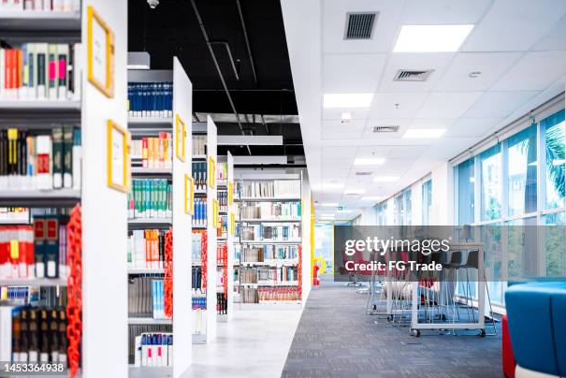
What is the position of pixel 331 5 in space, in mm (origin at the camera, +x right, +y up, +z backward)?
(384, 1451, -4970)

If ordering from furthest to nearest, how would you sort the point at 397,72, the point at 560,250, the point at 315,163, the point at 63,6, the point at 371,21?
1. the point at 315,163
2. the point at 560,250
3. the point at 397,72
4. the point at 371,21
5. the point at 63,6

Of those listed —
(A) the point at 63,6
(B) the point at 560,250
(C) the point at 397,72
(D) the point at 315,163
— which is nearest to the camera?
(A) the point at 63,6

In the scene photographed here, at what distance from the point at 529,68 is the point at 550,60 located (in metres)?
0.30

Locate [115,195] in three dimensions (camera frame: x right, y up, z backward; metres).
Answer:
(-0.88, -0.03, -3.30)

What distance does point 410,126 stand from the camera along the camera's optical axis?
955 centimetres

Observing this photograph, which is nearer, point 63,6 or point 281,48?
point 63,6

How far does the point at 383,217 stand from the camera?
24502mm

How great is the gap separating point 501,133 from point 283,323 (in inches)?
178

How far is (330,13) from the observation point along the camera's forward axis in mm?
5138

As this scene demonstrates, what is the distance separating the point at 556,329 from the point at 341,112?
5250 mm

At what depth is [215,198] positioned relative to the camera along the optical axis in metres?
7.77

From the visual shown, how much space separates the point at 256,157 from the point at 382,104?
4254mm

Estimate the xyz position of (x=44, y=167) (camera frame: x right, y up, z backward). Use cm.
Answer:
(-112, 10, -296)

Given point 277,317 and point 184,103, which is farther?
point 277,317

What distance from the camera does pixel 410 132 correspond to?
999 cm

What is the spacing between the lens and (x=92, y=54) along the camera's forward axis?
296cm

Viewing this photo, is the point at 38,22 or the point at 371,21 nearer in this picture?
the point at 38,22

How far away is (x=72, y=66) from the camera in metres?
2.97

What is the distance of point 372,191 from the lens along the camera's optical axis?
19502 millimetres

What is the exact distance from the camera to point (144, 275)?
19.4 feet

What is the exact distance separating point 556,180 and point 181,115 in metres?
5.06

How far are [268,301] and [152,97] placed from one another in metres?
7.09
